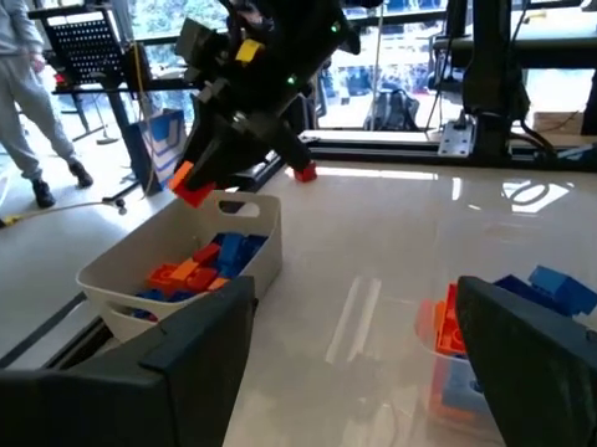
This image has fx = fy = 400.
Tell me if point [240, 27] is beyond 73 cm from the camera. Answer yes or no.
no
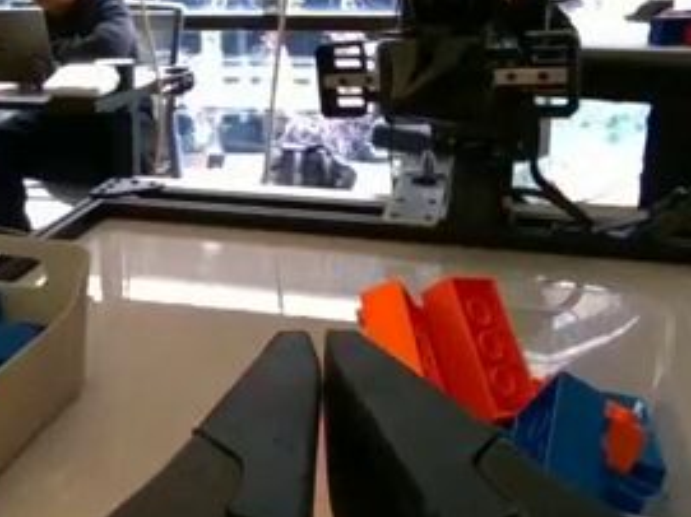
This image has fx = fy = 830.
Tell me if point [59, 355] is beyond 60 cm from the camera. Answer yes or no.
no
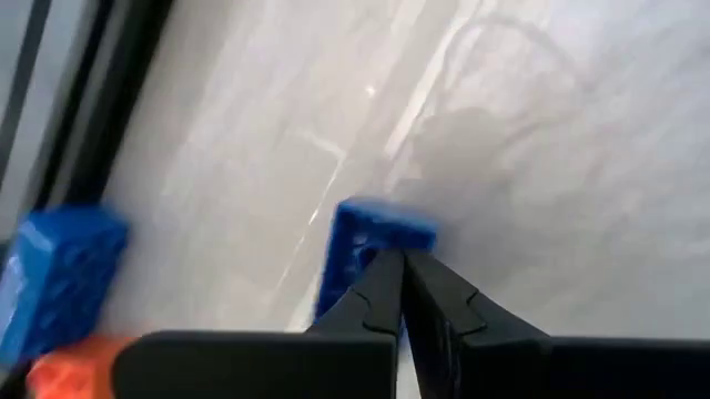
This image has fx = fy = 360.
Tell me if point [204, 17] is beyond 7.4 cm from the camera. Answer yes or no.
yes
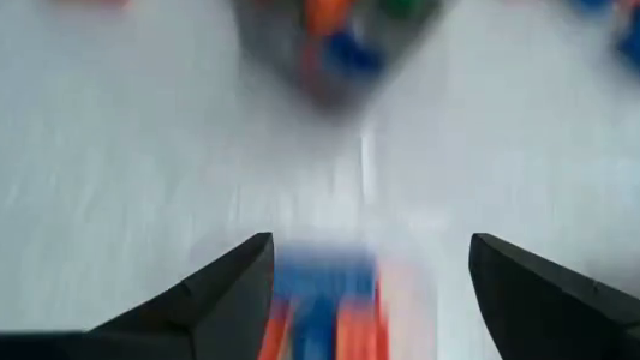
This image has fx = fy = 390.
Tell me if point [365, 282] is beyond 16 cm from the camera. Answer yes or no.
yes
